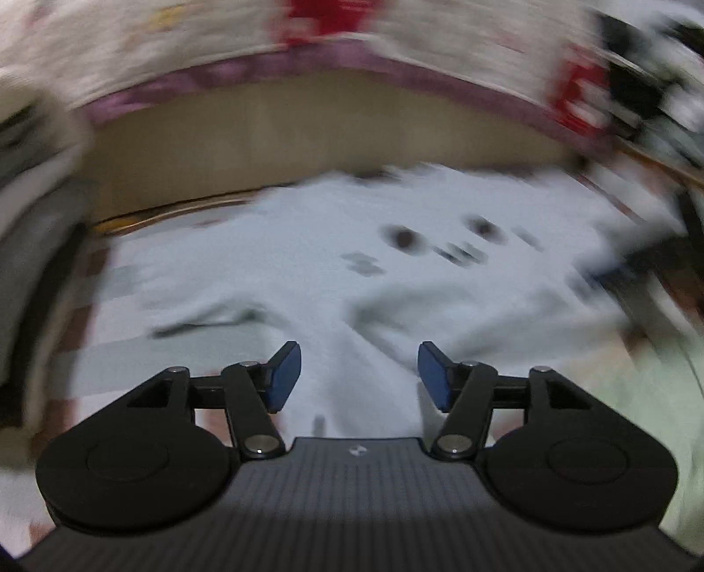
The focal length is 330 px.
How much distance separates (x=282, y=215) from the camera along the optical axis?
41.0 centimetres

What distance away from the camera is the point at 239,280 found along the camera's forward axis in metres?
0.316

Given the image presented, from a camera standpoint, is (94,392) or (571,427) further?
(94,392)

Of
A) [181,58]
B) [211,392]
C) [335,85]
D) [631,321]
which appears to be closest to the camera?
[211,392]

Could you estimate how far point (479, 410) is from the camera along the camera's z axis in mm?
74

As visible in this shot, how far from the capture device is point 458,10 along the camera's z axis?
409 mm

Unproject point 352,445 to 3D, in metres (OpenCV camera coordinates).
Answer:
(-0.001, 0.035, 0.062)

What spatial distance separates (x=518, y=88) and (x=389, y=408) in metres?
0.594

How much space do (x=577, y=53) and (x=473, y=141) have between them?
0.360m

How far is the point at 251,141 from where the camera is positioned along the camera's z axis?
0.479 metres

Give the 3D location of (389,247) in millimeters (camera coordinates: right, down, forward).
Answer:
(36, -28, 351)

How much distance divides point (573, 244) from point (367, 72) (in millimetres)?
399

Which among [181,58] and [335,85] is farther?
[335,85]

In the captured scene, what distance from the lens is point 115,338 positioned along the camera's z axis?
25.9cm

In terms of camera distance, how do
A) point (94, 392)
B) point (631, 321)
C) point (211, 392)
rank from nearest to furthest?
point (211, 392)
point (94, 392)
point (631, 321)

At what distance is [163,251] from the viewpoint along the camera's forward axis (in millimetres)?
364

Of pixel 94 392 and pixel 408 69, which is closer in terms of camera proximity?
pixel 94 392

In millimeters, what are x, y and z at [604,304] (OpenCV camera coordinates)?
(262, 32, 275)

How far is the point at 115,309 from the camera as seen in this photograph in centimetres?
28.9

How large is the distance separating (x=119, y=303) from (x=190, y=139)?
0.926 ft

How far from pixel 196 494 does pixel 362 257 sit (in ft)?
0.994

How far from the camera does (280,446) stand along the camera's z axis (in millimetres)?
61

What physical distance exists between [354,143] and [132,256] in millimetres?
393
